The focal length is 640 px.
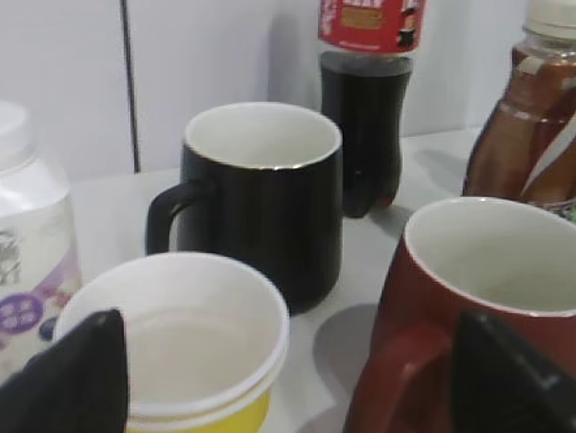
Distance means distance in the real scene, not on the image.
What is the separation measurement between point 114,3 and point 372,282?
0.781 ft

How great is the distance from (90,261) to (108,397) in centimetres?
28.2

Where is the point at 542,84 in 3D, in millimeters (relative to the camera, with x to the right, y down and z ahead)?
(120, -62, 304)

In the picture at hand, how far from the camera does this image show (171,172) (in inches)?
18.50

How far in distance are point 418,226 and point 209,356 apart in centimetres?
10.3

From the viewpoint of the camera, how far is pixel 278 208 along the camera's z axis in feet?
0.99

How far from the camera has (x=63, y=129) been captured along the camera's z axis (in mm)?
433

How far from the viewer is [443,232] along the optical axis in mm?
278

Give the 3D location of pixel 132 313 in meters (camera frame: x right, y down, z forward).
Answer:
(-0.054, 0.033, 0.222)

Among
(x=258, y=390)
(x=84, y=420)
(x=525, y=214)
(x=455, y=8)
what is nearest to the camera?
(x=84, y=420)

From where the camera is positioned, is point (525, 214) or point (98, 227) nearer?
point (525, 214)

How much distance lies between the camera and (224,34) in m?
0.44

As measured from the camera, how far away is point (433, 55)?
1.698ft

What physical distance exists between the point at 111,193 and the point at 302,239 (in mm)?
181

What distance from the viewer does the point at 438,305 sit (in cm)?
23.0

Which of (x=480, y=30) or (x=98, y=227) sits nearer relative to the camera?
(x=98, y=227)

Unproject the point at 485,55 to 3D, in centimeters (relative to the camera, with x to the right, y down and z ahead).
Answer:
(16.5, -13.5, 53.7)

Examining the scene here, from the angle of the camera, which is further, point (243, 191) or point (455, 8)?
point (455, 8)

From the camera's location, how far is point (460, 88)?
0.55 metres

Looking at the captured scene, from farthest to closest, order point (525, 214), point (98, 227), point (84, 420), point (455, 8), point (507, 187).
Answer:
point (455, 8) → point (98, 227) → point (507, 187) → point (525, 214) → point (84, 420)

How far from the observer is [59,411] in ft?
0.28

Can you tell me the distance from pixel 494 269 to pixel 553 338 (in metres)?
0.07

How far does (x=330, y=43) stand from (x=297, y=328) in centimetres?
16.6
